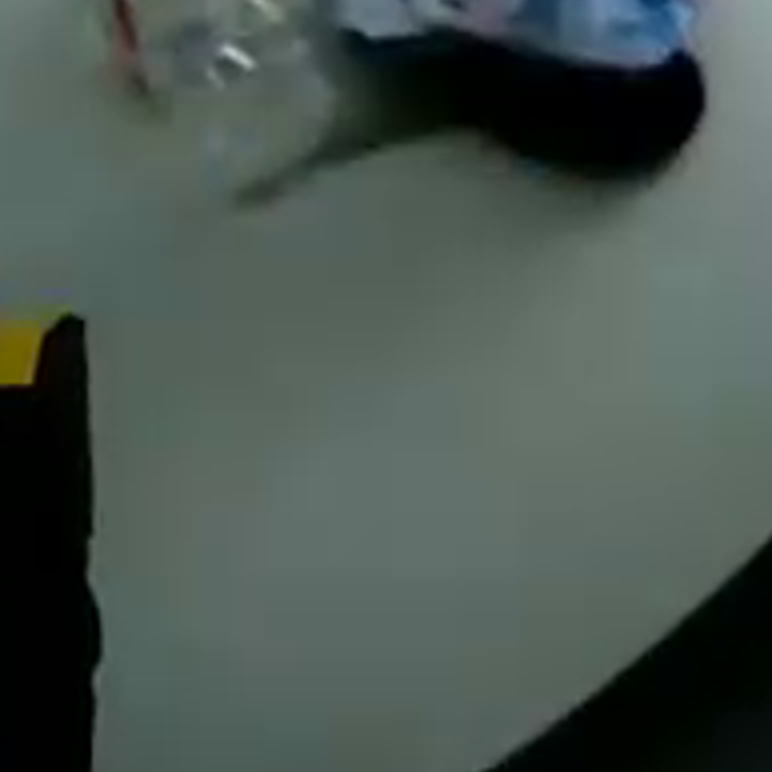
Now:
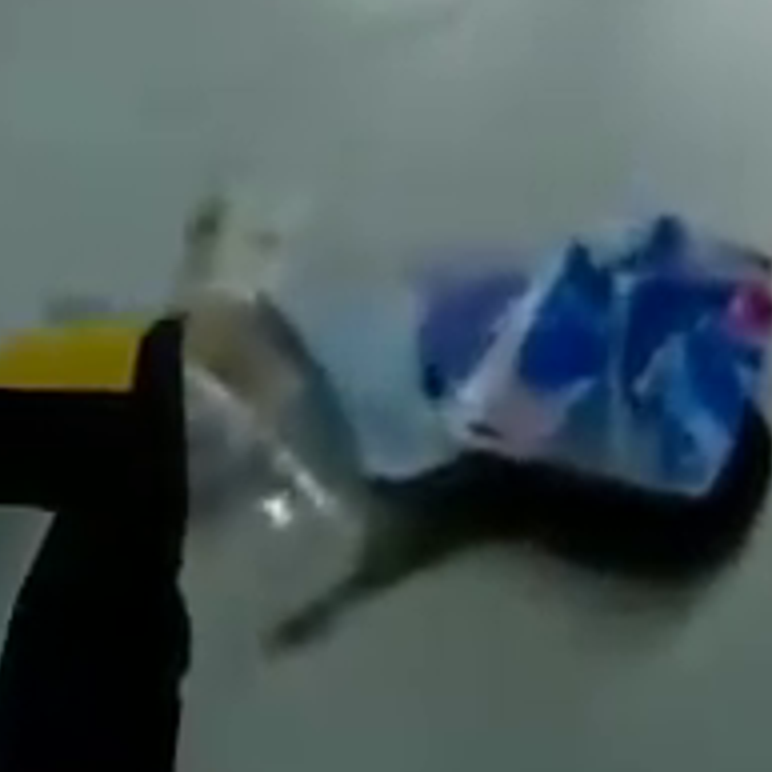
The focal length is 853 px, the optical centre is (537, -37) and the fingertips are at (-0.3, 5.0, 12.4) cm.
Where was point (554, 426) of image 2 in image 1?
[512, 8]
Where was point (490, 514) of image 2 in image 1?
[448, 102]
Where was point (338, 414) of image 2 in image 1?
out of view
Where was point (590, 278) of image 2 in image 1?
out of view
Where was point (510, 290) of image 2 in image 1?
out of view
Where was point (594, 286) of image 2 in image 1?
out of view
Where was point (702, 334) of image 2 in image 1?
out of view
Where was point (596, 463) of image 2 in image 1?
[546, 41]
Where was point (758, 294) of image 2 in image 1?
out of view
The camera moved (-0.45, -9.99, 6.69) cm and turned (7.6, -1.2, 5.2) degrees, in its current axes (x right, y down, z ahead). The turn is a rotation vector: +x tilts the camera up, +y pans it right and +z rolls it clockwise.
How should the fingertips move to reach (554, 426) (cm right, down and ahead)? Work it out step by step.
Match in image 1: (512, 8)
Lens distortion: too large to triangulate
Depth by eye ≈ 26.2 cm
Right of the camera ≈ 0.5 cm
Down from the camera ≈ 15.9 cm
From the fingertips = (right, down, depth) - fingertips = (0.5, 15.9, 26.2) - (-0.3, 5.0, 12.4) = (0.8, 10.9, 13.8) cm
Would the fingertips close on that exact spot? no
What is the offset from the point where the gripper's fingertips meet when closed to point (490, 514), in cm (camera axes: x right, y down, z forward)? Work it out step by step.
Match in image 1: (448, 102)
Lens distortion: too large to triangulate
Depth by eye ≈ 28.0 cm
Right of the camera ≈ -1.9 cm
Down from the camera ≈ 21.3 cm
From the fingertips = (right, down, depth) - fingertips = (-1.9, 21.3, 28.0) - (-0.3, 5.0, 12.4) = (-1.6, 16.3, 15.6) cm
Would the fingertips close on that exact spot? no
